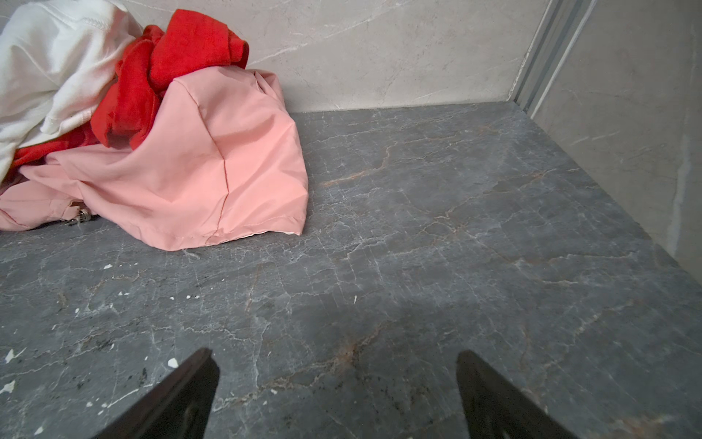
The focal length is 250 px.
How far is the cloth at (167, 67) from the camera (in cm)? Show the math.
True span: about 15.8 cm
Edge pixels: (91, 124), (225, 25)
Apparent span = sqrt((225 - 91)^2 + (124 - 25)^2) = 167 px
Distance from the camera = focal length * true span / apparent span = 250 * 15.8 / 167 = 23.7 cm
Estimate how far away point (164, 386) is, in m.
0.074
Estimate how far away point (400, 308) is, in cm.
18.6
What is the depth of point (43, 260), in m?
0.234
